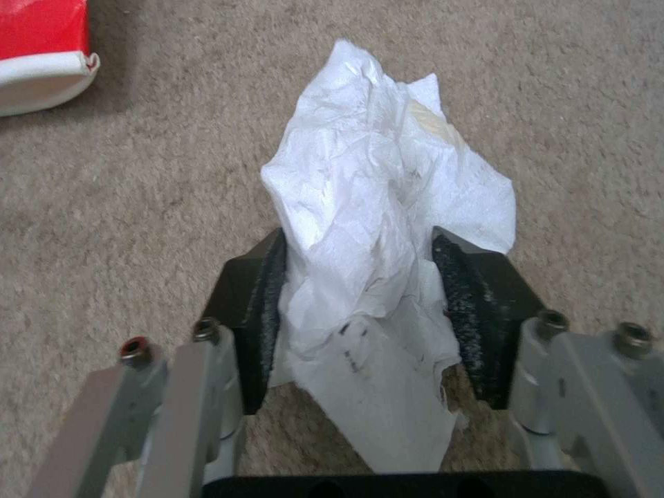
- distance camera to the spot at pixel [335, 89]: 0.148 m
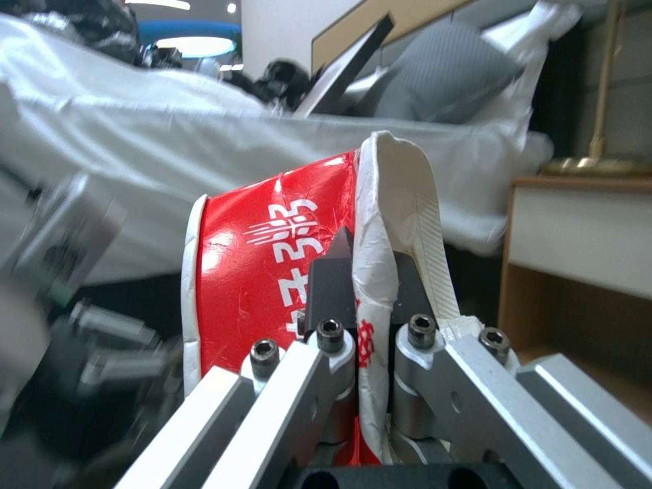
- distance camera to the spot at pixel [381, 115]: 0.737 m
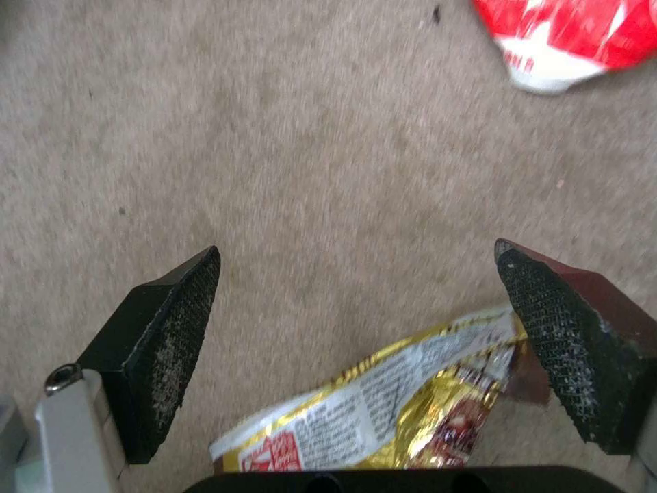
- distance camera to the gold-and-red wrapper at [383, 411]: 0.211 m
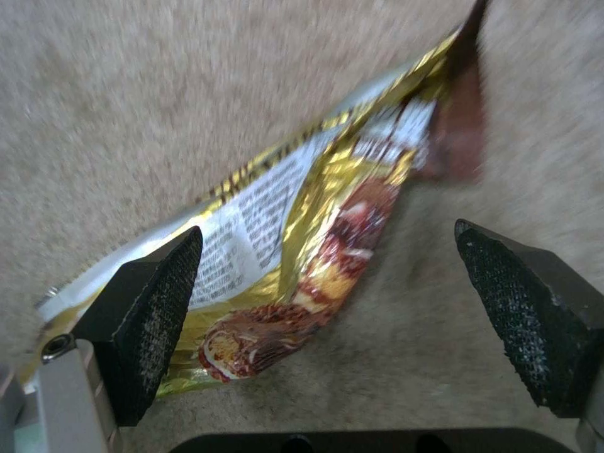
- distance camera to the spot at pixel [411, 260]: 0.155 m
